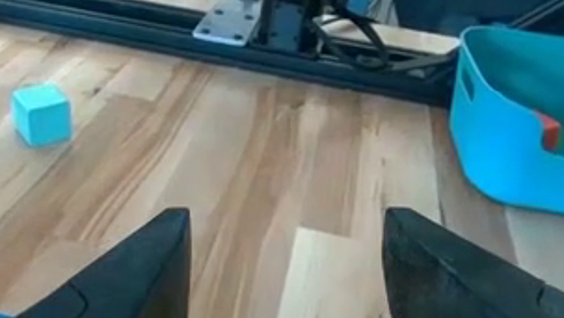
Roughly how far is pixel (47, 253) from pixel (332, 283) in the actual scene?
That's roughly 154 millimeters.

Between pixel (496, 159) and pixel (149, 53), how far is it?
312 millimeters

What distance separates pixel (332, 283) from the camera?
332 millimeters.

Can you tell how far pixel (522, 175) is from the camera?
About 396 millimeters.

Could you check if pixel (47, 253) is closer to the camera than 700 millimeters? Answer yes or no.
yes

